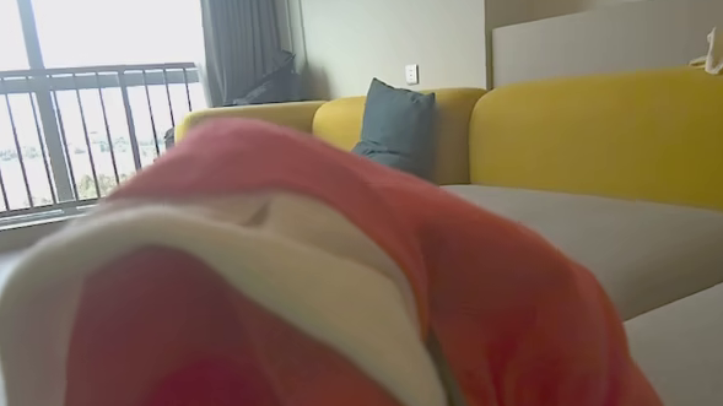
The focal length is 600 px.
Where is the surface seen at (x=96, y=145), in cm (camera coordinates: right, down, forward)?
(-147.4, -31.5, 348.1)

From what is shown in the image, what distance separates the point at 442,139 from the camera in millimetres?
2016

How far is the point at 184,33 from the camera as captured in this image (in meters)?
3.646

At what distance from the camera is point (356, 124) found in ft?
8.364

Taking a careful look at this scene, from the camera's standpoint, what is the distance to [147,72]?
3579mm

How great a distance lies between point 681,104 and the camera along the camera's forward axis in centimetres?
137.5

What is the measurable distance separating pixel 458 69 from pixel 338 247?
2.475 meters

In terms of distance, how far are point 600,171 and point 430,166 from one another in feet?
1.953

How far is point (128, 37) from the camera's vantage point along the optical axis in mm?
3502

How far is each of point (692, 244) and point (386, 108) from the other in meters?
1.336

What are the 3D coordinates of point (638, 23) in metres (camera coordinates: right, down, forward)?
(0.797, -0.517, 1.740)

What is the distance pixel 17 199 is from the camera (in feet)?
10.844

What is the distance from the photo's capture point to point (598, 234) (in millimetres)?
1124

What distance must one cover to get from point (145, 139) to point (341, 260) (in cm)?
375.0

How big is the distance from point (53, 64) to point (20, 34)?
19.9 cm

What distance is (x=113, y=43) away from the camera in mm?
3470

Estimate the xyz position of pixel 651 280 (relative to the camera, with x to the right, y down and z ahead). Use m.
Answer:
(0.474, 0.126, 0.960)
